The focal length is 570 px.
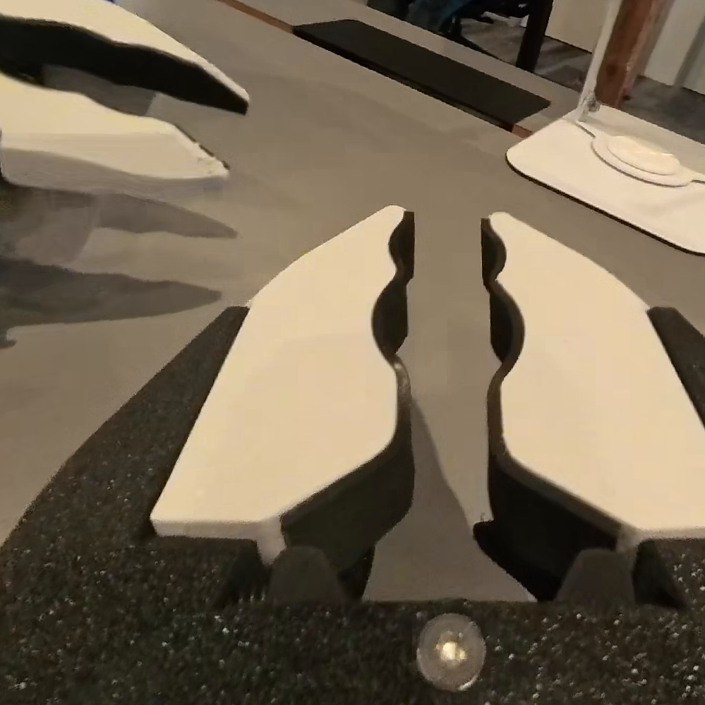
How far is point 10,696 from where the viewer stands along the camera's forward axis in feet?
0.20

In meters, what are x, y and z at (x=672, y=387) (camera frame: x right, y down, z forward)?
(0.045, 0.005, 0.074)

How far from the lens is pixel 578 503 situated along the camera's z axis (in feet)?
0.21

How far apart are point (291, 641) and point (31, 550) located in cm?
3.2

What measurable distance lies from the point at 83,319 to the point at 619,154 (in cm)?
38.0

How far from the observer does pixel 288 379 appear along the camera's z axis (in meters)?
0.09

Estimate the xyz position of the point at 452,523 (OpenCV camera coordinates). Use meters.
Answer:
(0.035, 0.054, 0.194)

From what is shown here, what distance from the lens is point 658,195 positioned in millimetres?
377

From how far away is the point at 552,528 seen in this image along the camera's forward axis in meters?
0.07

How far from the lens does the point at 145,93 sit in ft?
0.68

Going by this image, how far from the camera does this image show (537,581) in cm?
18.3

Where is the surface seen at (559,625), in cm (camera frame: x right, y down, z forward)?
(1.9, 2.3, 5.2)

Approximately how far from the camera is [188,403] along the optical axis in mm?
84

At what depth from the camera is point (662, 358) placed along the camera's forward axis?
0.08m
